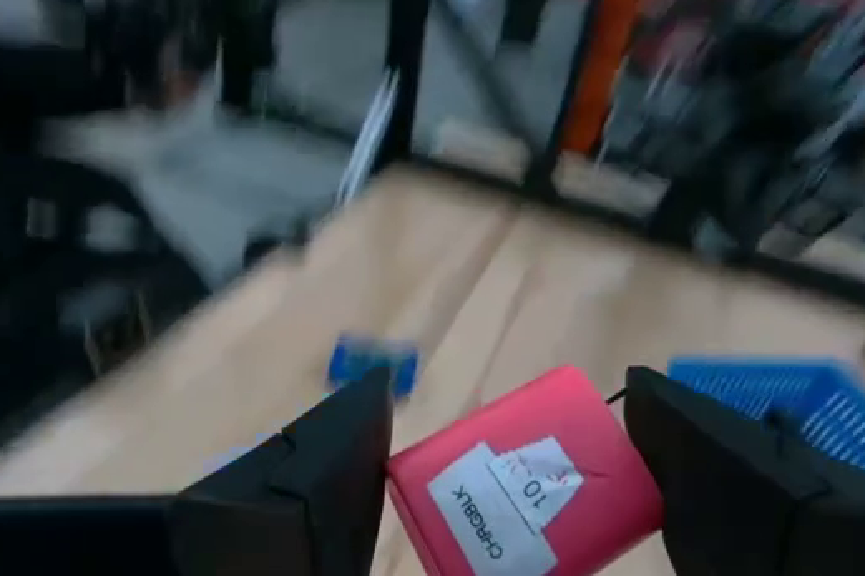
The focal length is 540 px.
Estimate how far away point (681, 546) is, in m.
0.083
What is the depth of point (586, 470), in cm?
8.3
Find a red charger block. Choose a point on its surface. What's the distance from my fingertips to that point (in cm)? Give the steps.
Where the fingertips would meet: pixel (509, 388), depth ≈ 10.9 cm
Red charger block: pixel (527, 492), depth ≈ 8.1 cm
Forward = object depth − fingertip depth = 8.1 − 10.9 = -2.8 cm
Right of the fingertips ≈ 0.0 cm
Down from the fingertips ≈ 1.1 cm
Distance = √(forward² + right² + down²) = √((-2.8)² + 0.0² + 1.1²) = 3.0 cm
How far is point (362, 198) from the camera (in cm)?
62.9
